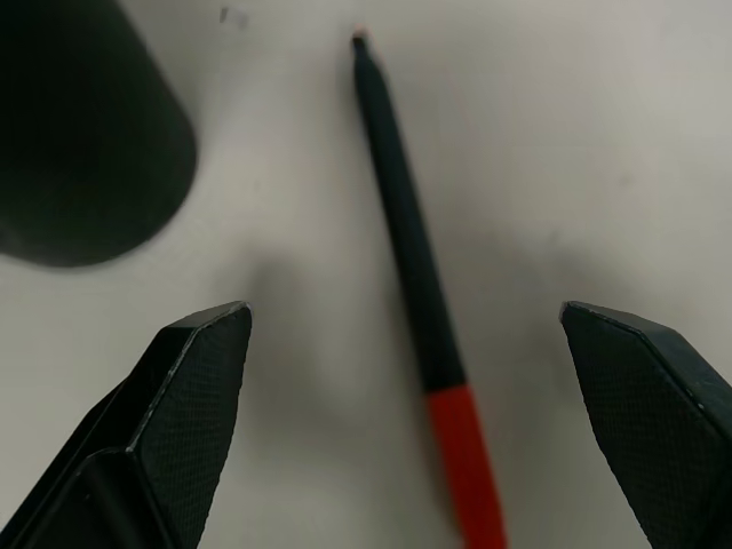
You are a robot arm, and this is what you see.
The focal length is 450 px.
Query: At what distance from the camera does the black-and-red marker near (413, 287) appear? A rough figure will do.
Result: Around 11 centimeters
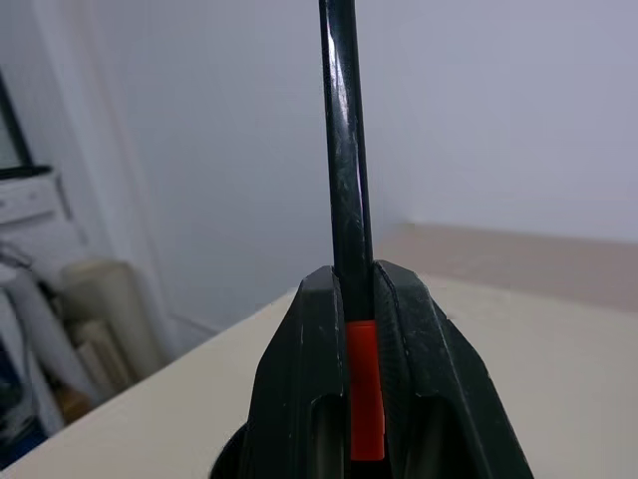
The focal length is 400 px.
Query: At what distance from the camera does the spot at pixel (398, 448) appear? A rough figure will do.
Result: Around 6 centimeters
